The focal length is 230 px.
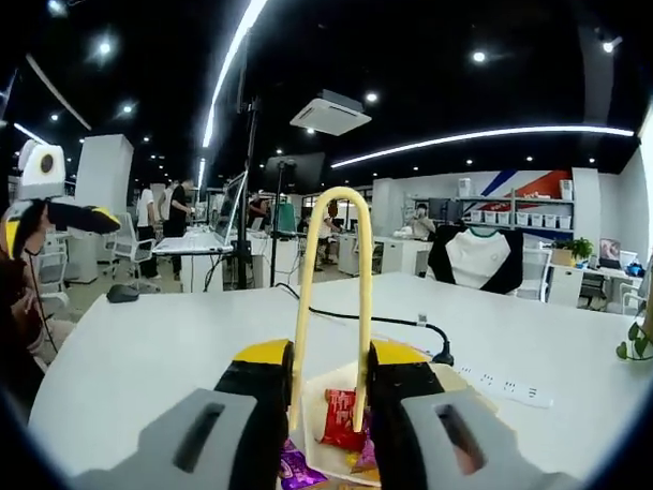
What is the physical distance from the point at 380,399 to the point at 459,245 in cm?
91.5

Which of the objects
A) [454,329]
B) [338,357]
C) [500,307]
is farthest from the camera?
[500,307]

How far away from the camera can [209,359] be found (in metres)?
0.240

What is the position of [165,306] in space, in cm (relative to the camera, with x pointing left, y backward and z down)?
(33.5, -37.0, 12.9)

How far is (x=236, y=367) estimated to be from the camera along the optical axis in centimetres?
7.5

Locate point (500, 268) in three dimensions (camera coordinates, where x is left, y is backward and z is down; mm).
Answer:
(-633, -641, 91)

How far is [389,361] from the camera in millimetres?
82

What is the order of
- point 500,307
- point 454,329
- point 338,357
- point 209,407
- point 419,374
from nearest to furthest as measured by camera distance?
point 209,407 < point 419,374 < point 338,357 < point 454,329 < point 500,307

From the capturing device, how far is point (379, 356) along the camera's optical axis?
0.087 metres

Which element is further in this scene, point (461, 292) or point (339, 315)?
point (461, 292)

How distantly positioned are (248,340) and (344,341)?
0.144 meters

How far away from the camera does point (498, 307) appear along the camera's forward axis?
1.213 ft

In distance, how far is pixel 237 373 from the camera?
7.2 centimetres

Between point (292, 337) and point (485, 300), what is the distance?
1.387 ft

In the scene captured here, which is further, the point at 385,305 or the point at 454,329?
the point at 385,305

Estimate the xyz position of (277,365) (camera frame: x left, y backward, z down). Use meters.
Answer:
(0.020, -0.080, 0.049)

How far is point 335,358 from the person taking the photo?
0.267 metres

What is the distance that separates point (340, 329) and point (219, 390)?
30.7 centimetres

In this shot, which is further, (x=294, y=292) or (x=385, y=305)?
(x=294, y=292)

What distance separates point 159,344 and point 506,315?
0.610m

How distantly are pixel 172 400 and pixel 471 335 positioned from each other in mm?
419

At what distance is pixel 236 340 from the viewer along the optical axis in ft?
0.974

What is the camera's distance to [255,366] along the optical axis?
0.078 meters
